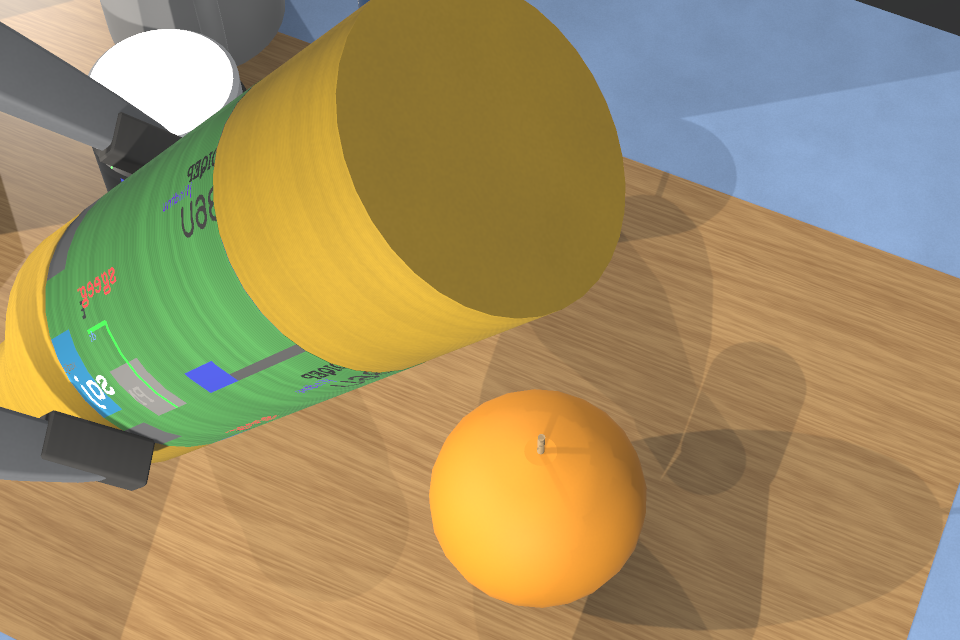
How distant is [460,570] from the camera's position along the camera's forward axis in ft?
1.759

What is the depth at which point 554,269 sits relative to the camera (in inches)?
9.85

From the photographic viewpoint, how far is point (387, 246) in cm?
23.0

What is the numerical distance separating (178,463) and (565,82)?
374mm

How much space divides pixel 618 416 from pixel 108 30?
31.5 cm

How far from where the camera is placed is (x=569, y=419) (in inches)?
20.77

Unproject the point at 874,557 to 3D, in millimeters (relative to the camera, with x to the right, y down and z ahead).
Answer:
(150, 91, 575)

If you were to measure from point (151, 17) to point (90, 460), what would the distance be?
40.3 centimetres

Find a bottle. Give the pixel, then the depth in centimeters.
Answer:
(328, 229), 23.7 centimeters

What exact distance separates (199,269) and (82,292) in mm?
47

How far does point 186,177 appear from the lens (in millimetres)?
271

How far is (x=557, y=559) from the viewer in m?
0.514

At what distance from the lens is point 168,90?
0.560 meters

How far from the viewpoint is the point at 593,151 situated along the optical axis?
263 millimetres

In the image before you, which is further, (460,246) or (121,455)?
(121,455)

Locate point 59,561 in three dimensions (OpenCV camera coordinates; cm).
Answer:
(-16.0, 9.2, 57.5)

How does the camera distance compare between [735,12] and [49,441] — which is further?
[735,12]

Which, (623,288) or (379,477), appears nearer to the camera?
(379,477)
